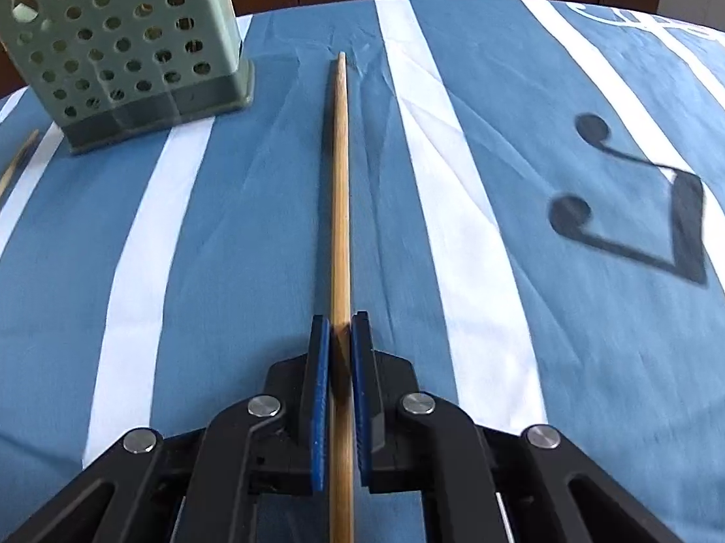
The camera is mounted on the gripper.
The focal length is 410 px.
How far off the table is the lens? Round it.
13 cm
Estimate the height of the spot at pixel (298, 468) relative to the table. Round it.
5 cm
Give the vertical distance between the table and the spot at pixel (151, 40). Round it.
6 cm
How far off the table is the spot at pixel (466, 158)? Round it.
0 cm
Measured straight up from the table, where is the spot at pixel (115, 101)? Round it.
3 cm
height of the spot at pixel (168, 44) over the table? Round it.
5 cm
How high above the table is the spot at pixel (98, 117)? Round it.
2 cm
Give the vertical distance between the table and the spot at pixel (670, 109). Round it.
0 cm
